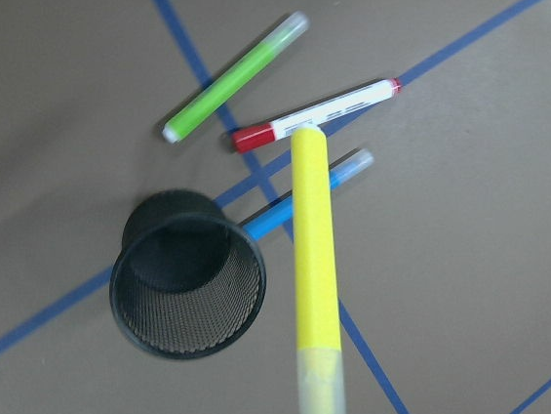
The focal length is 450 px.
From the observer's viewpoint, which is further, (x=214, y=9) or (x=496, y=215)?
(x=496, y=215)

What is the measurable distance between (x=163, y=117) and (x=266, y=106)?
7.9 centimetres

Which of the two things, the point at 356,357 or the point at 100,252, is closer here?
the point at 100,252

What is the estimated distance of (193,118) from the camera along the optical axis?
0.328 m

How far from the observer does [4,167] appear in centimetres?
31.2

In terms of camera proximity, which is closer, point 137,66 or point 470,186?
point 137,66

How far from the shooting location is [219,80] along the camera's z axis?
1.091ft

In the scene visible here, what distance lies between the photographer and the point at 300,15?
1.136 feet

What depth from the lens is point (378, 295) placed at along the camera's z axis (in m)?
0.420

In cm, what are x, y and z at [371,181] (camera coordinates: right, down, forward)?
(8.4, -2.3, 39.4)

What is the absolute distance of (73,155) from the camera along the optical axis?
0.322 m

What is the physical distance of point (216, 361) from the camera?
1.266ft

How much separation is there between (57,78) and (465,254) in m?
0.383

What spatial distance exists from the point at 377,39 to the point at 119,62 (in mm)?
202

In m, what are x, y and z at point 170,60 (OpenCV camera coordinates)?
(-0.076, -0.106, 0.327)

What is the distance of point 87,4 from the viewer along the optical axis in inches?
12.00

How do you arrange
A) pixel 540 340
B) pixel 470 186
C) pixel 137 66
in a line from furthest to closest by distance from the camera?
pixel 540 340
pixel 470 186
pixel 137 66

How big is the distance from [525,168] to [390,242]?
16.0 centimetres

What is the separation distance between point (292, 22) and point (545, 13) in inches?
9.78

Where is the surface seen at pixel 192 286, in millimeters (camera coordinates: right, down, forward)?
(-64, 61, 350)

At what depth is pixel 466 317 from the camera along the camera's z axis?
0.457 m

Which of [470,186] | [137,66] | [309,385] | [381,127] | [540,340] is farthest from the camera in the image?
[540,340]

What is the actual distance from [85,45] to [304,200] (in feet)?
0.732
